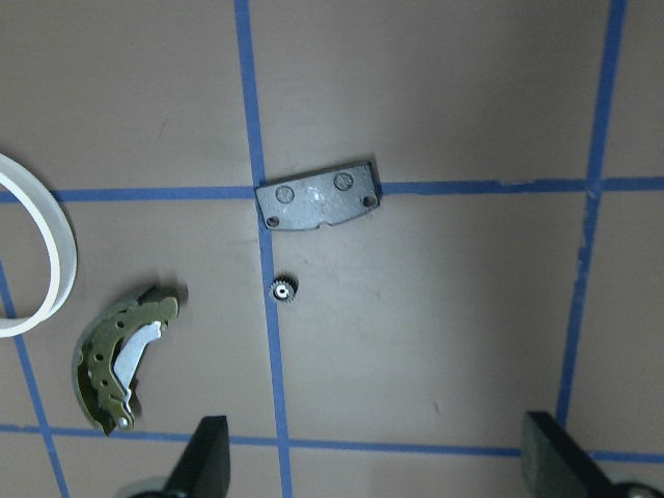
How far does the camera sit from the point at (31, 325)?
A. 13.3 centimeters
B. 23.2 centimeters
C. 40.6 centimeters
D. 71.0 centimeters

C

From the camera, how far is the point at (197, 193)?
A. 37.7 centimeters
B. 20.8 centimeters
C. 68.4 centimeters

A

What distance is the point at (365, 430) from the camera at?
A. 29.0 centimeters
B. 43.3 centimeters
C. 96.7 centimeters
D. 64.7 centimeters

B

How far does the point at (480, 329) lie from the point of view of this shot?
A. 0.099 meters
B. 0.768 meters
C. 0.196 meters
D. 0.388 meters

D

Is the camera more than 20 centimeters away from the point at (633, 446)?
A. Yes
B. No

A

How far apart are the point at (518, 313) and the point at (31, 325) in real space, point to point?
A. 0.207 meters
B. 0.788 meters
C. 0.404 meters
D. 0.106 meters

C

